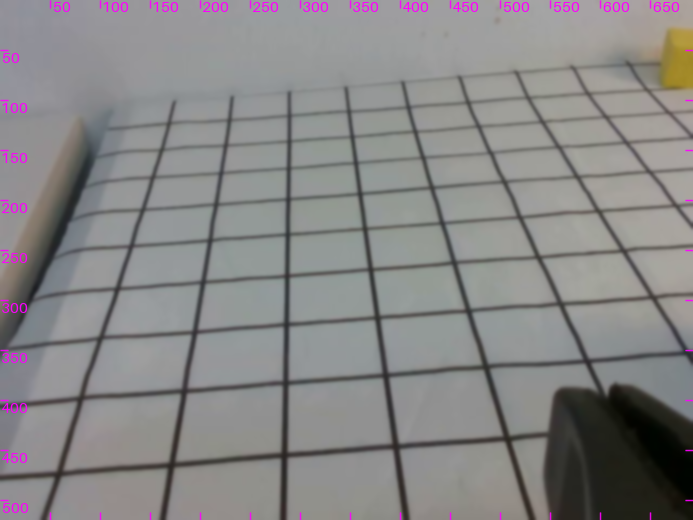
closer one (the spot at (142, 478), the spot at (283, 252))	the spot at (142, 478)
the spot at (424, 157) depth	21.0 in
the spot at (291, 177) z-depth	20.5 in
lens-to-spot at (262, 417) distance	13.6 in
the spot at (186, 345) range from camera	15.3 in
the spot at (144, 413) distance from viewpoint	13.8 in
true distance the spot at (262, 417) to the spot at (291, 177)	9.1 in
